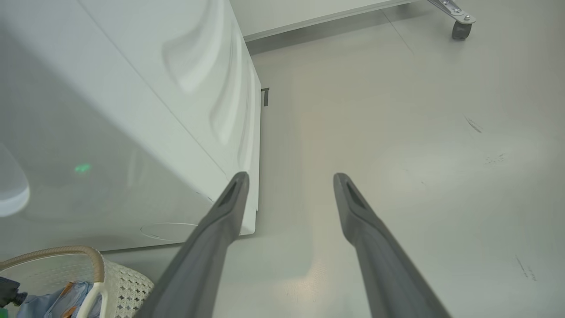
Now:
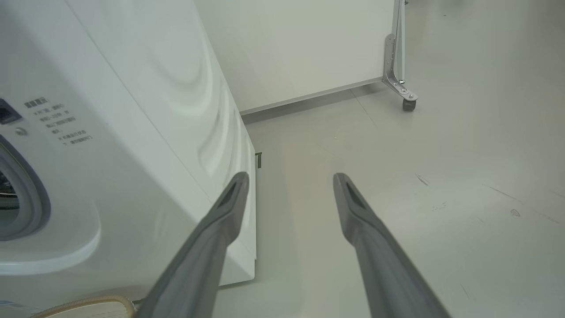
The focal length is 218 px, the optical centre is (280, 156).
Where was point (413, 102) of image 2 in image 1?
[468, 26]
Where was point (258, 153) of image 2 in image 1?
[264, 89]
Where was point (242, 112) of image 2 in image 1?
[245, 36]
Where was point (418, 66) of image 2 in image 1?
out of view
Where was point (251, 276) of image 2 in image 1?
[252, 230]
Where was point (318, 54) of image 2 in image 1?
out of view
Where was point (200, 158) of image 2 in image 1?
[167, 67]
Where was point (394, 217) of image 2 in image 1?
[433, 169]
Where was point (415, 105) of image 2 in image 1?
[470, 30]
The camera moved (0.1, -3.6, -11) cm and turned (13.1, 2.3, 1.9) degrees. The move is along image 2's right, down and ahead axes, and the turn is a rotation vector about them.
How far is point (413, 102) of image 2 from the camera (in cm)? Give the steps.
In image 1: (468, 26)
Lens distortion: too large to triangulate
Depth ≈ 73.1 cm
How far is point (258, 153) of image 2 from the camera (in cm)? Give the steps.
In image 1: (264, 89)
Lens distortion: small
Corrected for the turn = (264, 89) rotated by (-13.1, -2.3, -1.9) degrees = (255, 141)
Shift in y = 141 - 153 = -12 px
Pixels from centre = 141 - 156 = -15 px
Depth = (focal length · move down - pixels from centre · move ahead) / shift = (218 · (-3.6) - (-15) · (-11)) / (-12) = (-784.8 - 165) / (-12) = -949.8 / (-12) = 79.1 cm
